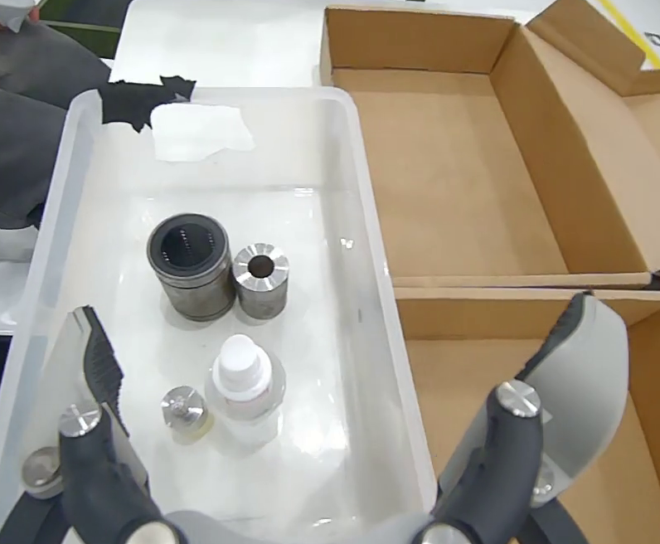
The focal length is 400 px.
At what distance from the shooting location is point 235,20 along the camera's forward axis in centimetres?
49.2

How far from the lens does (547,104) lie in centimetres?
38.9

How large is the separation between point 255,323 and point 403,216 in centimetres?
16.5

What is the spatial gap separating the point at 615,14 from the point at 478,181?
7.990ft

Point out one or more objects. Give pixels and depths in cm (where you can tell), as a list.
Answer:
- small white bottle (245, 377)
- clear plastic bin (371, 210)
- silver cylinder (262, 279): 26.7 cm
- dark ring-shaped bearing (189, 265)

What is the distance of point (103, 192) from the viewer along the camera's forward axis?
340 mm

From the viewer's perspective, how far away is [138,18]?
476 mm

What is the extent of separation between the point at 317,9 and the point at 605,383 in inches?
22.71

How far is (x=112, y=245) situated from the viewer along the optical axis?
12.61 inches

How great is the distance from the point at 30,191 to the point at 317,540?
0.526 metres

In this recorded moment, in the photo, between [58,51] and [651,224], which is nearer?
[651,224]

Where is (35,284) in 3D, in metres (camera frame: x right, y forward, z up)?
(-0.155, 0.198, -0.007)

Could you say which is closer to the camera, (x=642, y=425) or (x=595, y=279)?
(x=595, y=279)

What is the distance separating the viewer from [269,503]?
24.9 cm

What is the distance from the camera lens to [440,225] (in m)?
0.365

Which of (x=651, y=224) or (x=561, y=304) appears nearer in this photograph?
(x=561, y=304)

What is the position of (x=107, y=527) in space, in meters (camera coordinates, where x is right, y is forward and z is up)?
(-0.038, 0.063, -0.043)

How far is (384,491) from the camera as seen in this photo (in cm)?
21.4
